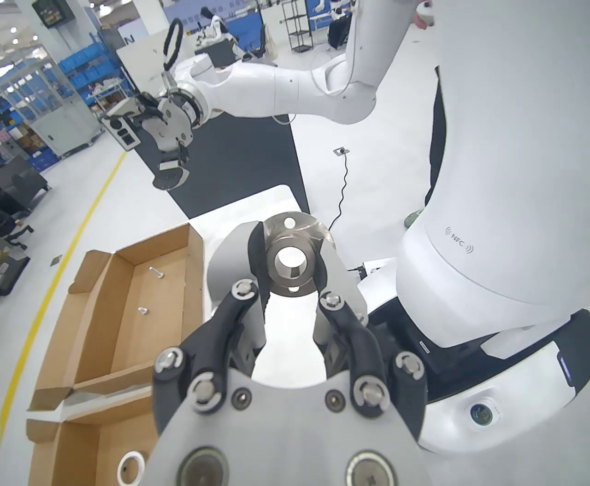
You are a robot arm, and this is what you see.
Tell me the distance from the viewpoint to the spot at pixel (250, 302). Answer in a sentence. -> The z-distance from the camera to the spot at pixel (250, 302) is 8.6 centimeters.
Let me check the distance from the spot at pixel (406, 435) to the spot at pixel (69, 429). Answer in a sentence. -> The Euclidean distance from the spot at pixel (406, 435) to the spot at pixel (69, 429) measures 51.9 centimeters.
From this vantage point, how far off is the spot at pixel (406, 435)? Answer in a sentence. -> The camera's distance to the spot at pixel (406, 435) comes out to 5.2 centimeters.
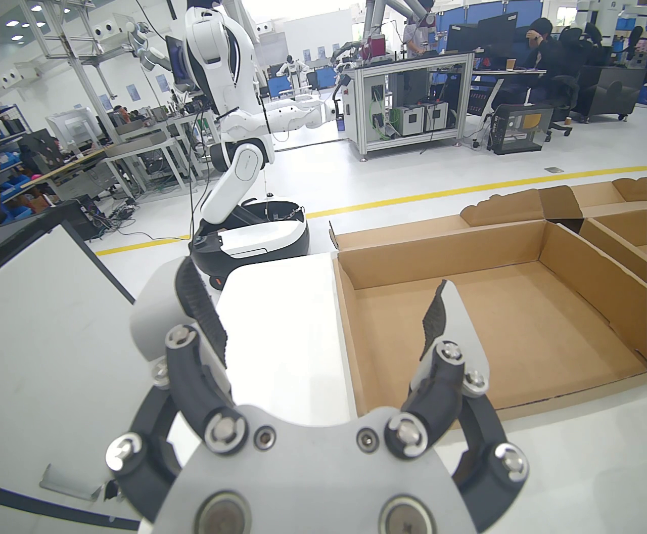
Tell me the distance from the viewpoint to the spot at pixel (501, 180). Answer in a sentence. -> The z-distance from the camera to the spot at pixel (501, 180) is 201.2 centimeters.
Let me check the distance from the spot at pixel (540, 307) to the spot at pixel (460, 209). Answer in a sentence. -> The Euclidean distance from the spot at pixel (540, 307) to the spot at pixel (460, 209) measures 176.5 centimeters.
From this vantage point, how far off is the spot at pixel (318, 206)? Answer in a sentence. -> The camera's distance to the spot at pixel (318, 206) comes out to 221.2 centimeters.
